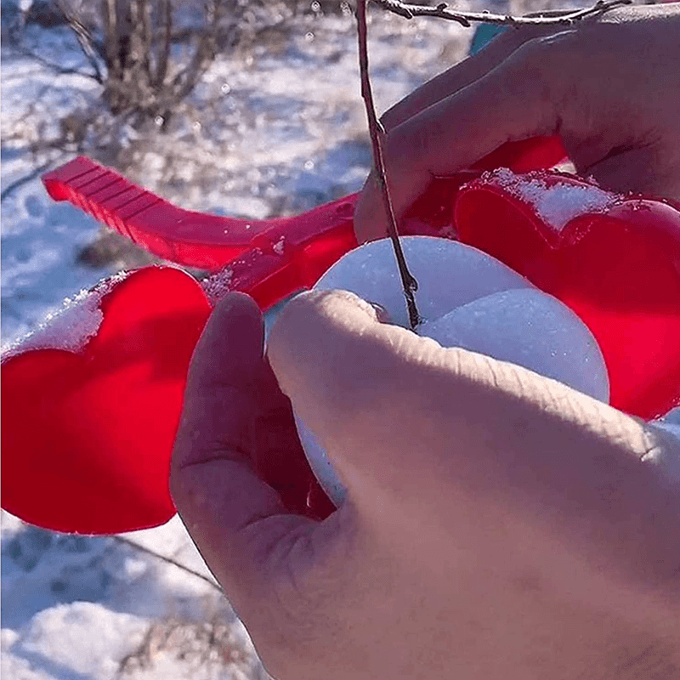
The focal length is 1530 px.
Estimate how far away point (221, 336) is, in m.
0.400
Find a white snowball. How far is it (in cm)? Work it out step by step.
Position in the image: (467, 318)
Opposite edges: (316, 287), (589, 331)
Span in the image = √((589 - 316)² + (331 - 287)²) = 277 px
Real span ≈ 7.0 cm
Distance from the camera = focal length × real span / span in the image = 1530 × 7.0 / 277 = 38.7 cm
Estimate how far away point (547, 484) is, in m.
0.316
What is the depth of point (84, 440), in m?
0.436
